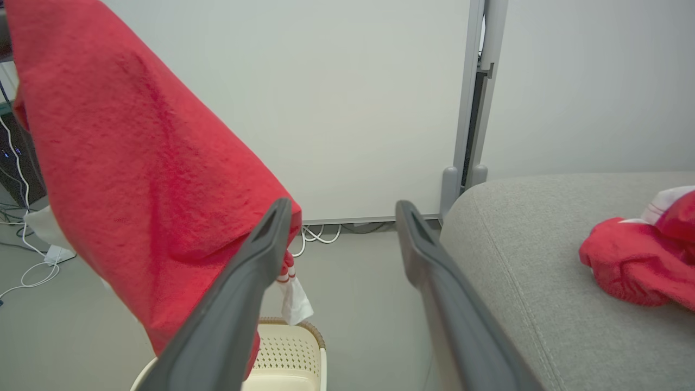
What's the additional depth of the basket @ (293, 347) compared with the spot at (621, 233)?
10.7 inches.
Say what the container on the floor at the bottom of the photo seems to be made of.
It seems to be made of plastic.
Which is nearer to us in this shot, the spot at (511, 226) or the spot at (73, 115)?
The spot at (73, 115).
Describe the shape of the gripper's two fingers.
They are long and narrow, with rounded tips.
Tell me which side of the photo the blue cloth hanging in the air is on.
The hanging cloth is on the left side, but it is red rather than blue.
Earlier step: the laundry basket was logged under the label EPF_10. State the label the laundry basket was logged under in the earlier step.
The laundry basket was logged under the label EPF_10.
